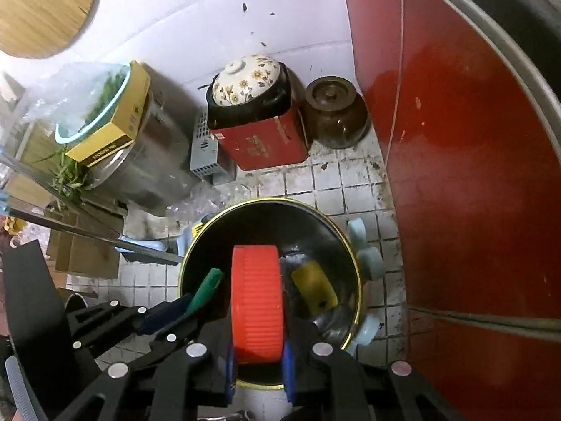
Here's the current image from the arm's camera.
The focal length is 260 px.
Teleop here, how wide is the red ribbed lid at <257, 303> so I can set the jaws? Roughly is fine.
about 2 centimetres
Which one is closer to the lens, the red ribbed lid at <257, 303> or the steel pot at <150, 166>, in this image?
the red ribbed lid
